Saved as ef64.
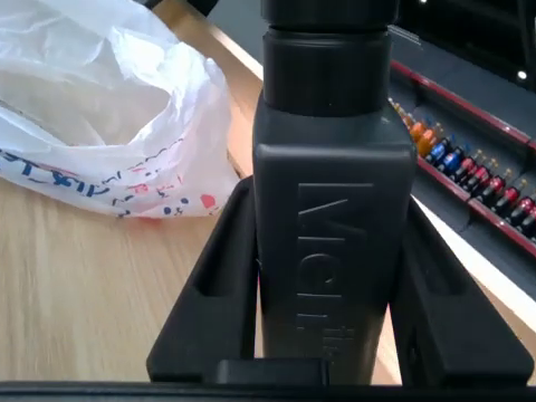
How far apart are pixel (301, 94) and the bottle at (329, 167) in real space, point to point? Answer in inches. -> Estimated: 0.7 inches.
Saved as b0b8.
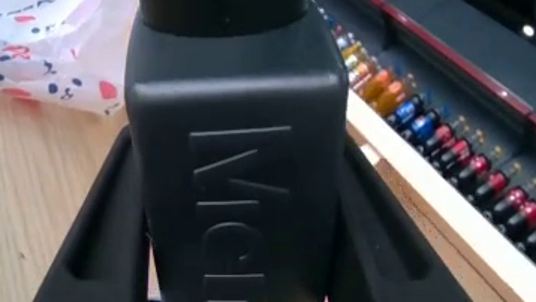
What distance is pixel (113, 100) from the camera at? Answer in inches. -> 13.9 inches.
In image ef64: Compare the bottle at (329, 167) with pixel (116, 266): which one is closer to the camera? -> That would be the bottle at (329, 167).
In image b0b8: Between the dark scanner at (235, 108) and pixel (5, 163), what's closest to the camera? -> The nearer one is the dark scanner at (235, 108).
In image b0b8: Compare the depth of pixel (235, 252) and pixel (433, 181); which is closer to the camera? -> Going with pixel (235, 252).
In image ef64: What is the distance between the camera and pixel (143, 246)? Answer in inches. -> It's 11.9 inches away.
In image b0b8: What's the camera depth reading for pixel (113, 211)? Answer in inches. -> The camera is 3.5 inches from pixel (113, 211).
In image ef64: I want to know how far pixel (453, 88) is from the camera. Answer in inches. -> It's 84.8 inches away.
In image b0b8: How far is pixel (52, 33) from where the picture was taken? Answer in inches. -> Roughly 10.6 inches from the viewpoint.
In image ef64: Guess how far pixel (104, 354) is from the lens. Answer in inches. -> Around 7.9 inches.
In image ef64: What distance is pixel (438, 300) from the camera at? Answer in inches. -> Depth: 2.9 inches.
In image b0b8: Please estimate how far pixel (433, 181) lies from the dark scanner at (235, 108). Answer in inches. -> Around 12.9 inches, point to point.
